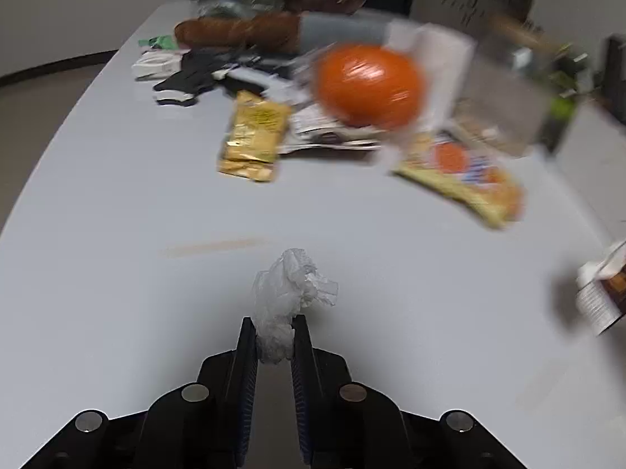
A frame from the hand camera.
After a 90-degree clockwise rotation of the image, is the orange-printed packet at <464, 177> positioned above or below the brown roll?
below
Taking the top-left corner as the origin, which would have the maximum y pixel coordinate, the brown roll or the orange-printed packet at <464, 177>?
the orange-printed packet
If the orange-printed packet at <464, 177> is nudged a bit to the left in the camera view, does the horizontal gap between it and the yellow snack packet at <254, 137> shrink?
yes
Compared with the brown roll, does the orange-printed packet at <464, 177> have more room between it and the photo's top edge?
yes
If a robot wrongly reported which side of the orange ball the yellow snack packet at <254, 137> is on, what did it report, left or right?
right
